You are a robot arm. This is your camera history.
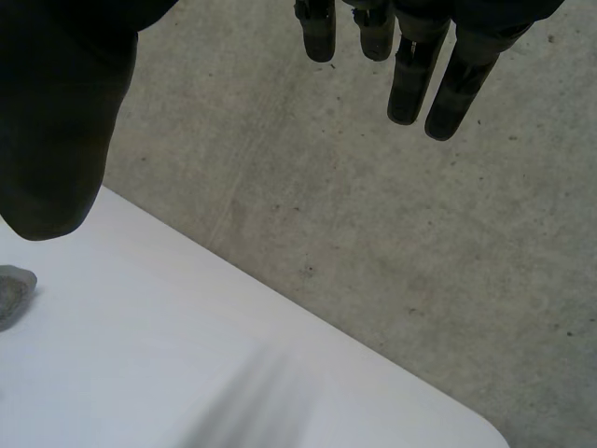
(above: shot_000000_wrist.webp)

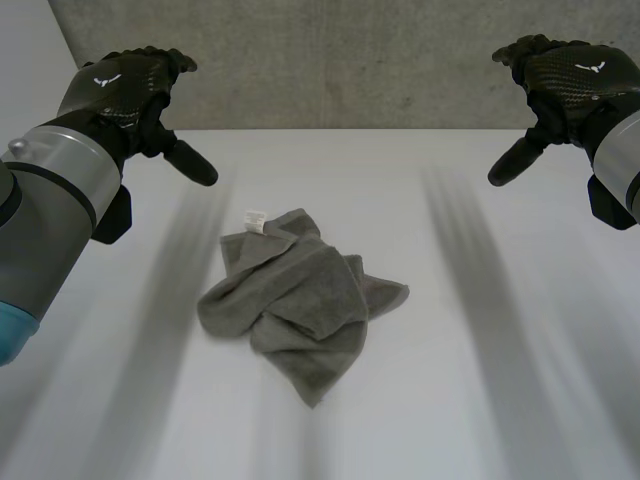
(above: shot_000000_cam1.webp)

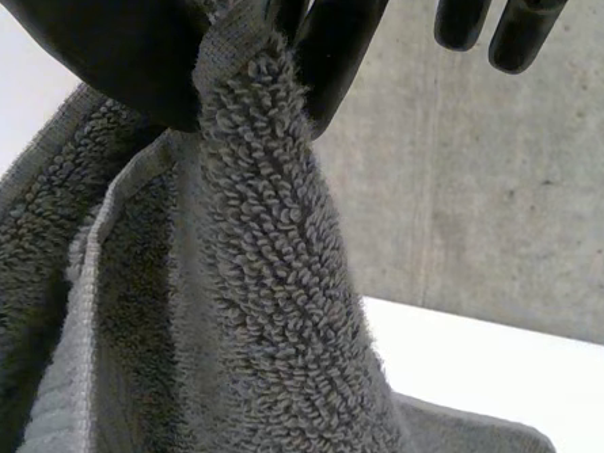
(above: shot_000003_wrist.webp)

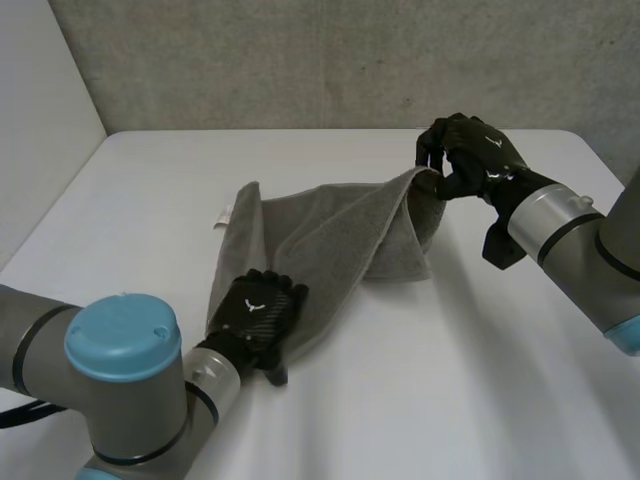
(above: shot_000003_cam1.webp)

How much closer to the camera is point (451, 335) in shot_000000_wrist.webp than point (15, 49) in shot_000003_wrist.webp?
107 mm
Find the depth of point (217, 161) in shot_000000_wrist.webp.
734 mm
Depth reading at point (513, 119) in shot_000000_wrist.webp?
583 mm
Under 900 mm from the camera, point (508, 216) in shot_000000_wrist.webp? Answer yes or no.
Yes
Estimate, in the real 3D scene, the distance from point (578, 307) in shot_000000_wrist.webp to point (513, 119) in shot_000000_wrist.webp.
327 mm
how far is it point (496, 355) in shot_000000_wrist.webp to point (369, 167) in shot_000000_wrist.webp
400 mm
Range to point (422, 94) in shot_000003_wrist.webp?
635 mm
